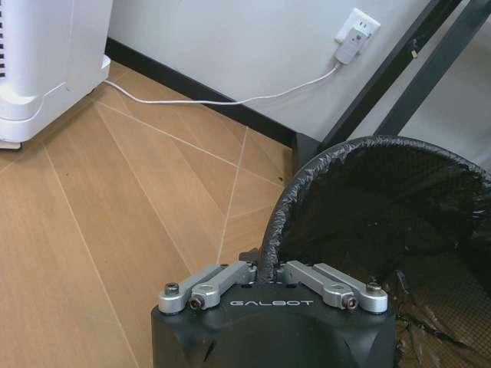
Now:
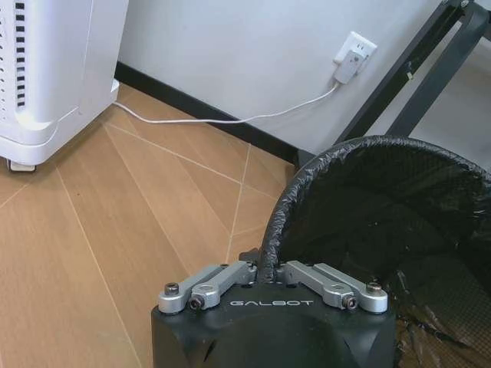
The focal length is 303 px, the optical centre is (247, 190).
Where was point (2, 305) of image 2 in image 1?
out of view
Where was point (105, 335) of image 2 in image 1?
[94, 318]
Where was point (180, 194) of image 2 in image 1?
[174, 176]
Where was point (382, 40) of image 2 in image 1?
[386, 16]
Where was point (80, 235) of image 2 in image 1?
[68, 216]
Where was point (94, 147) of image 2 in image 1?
[85, 126]
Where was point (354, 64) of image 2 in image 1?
[356, 43]
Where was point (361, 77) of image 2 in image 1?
[363, 57]
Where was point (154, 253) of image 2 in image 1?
[146, 235]
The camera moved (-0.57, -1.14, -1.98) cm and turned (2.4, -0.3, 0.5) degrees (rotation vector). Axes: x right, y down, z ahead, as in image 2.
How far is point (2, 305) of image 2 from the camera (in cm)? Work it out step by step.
Same point in image 1: out of view, so can't triangulate
Estimated depth ≈ 40.6 cm
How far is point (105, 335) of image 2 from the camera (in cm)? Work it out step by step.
Same point in image 1: (94, 318)
Lens distortion: small
Corrected for the turn = (94, 318) rotated by (-2.4, 0.3, -0.5) degrees = (94, 334)
Disparity in x = 94 − 105 = -11 px
Pixels from centre = 94 − 247 = -153 px
Depth = (focal length × move right − pixels from centre × move ahead) ÷ disparity = (303 × (-0.57) − (-153) × (-1.98)) ÷ (-11) = (-172.71 − 302.94) ÷ (-11) = -475.65 ÷ (-11) = 43.2 cm
